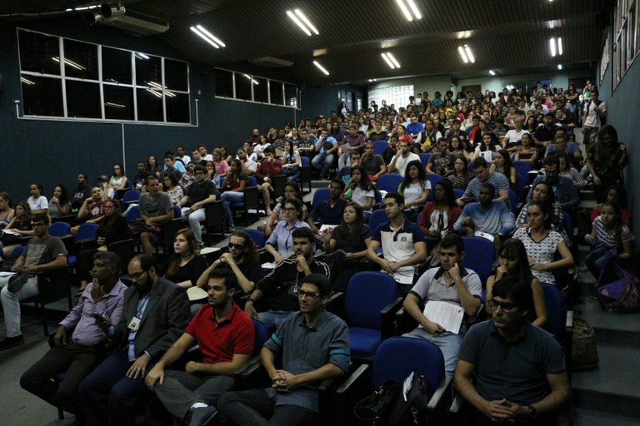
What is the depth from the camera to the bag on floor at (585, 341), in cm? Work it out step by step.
Edges: (581, 317), (581, 372)
True span across the view ≈ 34.3 cm
Span in the image = 372 - 317 = 55 px
Focal length ≈ 500 px
Depth = focal length · true span / span in the image = 500 · 34.3 / 55 = 311.8 cm
